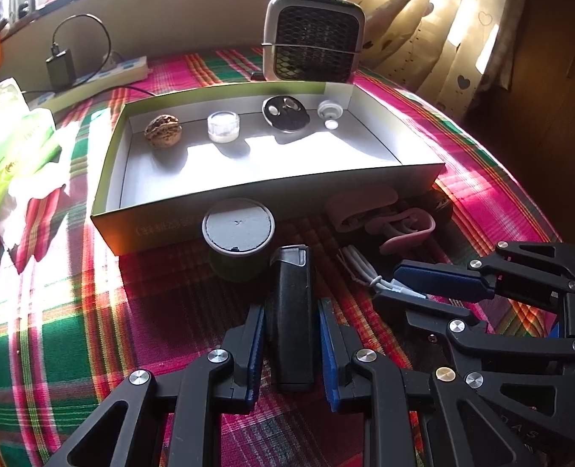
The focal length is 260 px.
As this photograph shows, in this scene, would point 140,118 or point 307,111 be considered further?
point 307,111

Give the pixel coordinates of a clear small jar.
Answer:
(224, 125)

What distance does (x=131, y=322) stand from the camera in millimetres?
112

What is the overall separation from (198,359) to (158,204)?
0.076 meters

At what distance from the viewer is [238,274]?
0.124 metres

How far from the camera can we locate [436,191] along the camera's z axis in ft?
0.563

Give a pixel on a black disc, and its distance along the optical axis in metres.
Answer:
(286, 114), 0.220 metres

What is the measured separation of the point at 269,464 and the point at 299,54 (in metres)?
0.351

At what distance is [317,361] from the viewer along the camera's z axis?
0.311ft

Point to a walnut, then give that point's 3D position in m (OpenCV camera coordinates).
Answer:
(163, 131), at (-0.096, -0.080, 0.177)

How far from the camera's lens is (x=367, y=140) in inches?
9.33

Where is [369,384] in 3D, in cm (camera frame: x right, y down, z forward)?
(2.4, 4.5, 6.6)

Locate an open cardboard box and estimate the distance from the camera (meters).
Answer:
(274, 197), 0.140 meters

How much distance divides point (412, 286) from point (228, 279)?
0.101 m

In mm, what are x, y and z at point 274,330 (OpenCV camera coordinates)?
(-5, 39, 100)

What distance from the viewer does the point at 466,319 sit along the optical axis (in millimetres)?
90

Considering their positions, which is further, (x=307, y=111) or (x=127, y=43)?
(x=127, y=43)

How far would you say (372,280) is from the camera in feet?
0.446

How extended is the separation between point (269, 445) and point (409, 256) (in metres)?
0.139

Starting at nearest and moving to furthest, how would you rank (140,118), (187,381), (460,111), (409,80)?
(187,381)
(140,118)
(409,80)
(460,111)

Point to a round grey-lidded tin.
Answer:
(238, 233)

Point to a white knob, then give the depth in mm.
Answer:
(330, 112), 235 mm

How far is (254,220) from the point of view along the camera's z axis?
0.397ft
